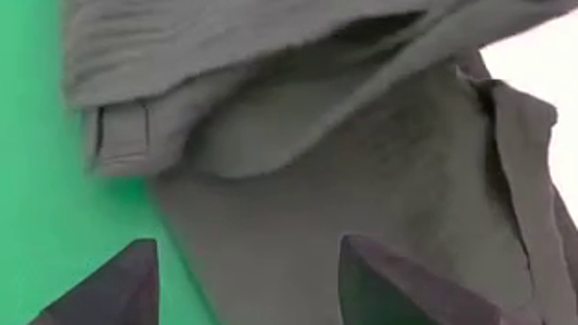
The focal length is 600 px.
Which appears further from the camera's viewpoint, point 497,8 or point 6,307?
point 6,307

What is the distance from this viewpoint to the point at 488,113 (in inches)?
11.00

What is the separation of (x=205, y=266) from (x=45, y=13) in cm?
15.8

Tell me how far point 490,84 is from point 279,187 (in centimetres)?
10.4

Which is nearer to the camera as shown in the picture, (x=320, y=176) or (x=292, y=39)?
(x=292, y=39)

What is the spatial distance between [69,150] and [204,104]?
0.091 m

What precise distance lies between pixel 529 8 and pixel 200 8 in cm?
11.6

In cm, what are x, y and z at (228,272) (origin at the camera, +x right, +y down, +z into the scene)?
(-2.9, 5.1, 27.8)

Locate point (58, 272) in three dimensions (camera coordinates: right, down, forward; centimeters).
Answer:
(-11.2, 5.3, 27.5)

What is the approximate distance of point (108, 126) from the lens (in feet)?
0.802

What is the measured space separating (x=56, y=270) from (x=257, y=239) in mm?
99

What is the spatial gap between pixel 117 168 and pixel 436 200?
13.6cm

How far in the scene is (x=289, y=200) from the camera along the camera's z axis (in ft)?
0.915

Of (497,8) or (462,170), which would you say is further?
(462,170)

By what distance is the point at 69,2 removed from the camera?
23.9cm

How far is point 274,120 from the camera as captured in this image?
0.840ft

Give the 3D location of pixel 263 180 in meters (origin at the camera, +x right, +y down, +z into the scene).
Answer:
(-0.013, 0.008, 0.281)

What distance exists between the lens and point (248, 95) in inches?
10.01

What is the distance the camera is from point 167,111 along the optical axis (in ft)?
0.787

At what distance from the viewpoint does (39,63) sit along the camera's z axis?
295 millimetres

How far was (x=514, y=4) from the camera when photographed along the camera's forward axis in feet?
0.630
